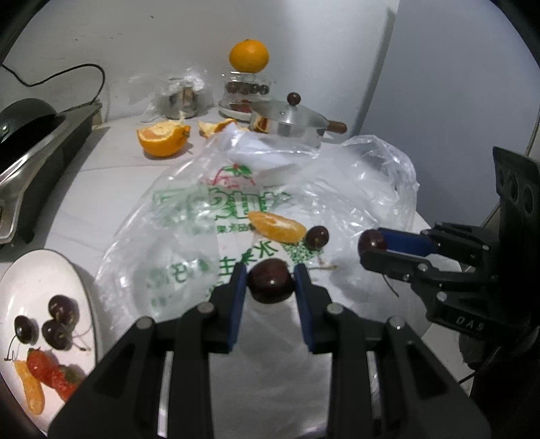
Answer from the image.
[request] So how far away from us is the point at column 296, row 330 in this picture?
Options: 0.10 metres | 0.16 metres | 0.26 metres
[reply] 0.16 metres
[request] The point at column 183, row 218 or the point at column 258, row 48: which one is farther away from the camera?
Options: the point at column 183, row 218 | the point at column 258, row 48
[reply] the point at column 258, row 48
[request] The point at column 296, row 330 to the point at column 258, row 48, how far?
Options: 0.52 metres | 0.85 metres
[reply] 0.52 metres
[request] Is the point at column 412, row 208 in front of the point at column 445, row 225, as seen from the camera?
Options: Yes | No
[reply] No
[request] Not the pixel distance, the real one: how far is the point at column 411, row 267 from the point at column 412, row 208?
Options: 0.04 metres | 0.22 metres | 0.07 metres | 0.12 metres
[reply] 0.12 metres
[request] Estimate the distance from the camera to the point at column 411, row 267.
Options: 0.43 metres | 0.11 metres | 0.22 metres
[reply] 0.11 metres
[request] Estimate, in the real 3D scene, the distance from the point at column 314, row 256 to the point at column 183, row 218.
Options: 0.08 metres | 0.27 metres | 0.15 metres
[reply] 0.15 metres
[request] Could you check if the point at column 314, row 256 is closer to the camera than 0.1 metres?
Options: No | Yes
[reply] No
